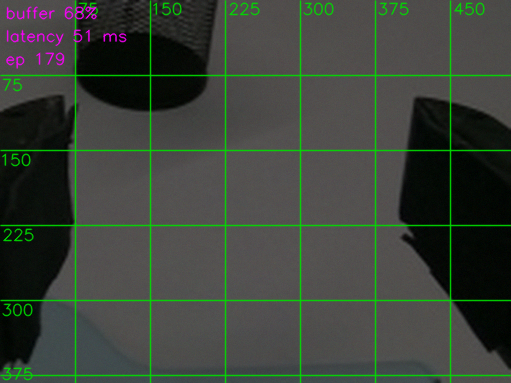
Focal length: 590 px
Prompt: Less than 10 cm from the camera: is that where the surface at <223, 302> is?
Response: No.

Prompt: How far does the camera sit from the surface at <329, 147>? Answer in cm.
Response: 34.4 cm.

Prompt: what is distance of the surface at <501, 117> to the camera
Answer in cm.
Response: 40.5 cm.

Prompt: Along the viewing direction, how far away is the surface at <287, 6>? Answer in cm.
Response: 47.8 cm.

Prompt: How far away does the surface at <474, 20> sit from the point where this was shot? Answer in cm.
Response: 52.3 cm.

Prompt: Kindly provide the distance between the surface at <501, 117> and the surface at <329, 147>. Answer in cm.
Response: 13.7 cm.

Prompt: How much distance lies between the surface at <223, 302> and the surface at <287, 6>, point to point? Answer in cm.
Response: 30.4 cm.

